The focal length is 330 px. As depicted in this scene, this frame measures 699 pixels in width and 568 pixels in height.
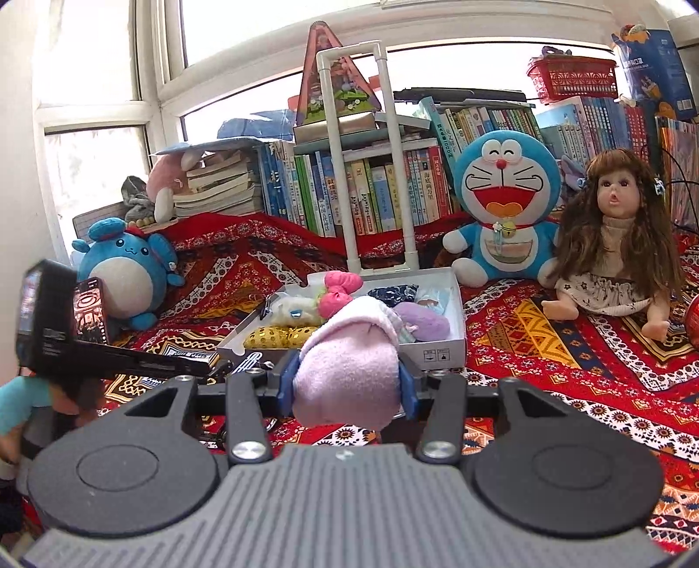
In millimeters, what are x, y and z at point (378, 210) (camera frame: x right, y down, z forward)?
(64, -133, 626)

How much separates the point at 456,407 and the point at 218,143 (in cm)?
59.5

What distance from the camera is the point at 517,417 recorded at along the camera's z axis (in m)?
0.064

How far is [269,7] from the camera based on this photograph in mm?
664

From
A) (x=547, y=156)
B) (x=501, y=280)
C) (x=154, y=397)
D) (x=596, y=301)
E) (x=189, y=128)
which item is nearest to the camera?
(x=154, y=397)

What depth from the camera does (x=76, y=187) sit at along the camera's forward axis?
55.0 cm

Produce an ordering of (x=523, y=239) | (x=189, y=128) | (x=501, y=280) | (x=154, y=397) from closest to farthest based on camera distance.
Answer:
(x=154, y=397) < (x=523, y=239) < (x=501, y=280) < (x=189, y=128)

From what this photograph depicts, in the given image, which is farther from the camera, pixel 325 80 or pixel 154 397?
pixel 325 80

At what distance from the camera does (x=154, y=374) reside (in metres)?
0.208

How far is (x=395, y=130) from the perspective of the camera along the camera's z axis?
20.91 inches

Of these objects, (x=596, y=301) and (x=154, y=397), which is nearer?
(x=154, y=397)

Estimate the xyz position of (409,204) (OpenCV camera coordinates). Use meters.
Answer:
(0.113, -0.133, 0.565)

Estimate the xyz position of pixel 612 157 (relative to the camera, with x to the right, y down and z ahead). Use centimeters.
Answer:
(34.6, -15.7, 29.4)

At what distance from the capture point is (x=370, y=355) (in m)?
0.115

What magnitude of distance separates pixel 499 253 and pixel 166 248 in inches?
24.51

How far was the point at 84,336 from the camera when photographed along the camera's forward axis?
1.497 feet

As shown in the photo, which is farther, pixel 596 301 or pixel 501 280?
pixel 501 280

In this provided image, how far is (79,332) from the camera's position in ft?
1.493

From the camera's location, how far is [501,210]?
0.430 metres

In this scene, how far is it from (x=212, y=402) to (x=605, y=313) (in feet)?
1.328

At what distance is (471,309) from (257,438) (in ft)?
1.347

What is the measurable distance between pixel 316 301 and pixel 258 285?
9.25 inches
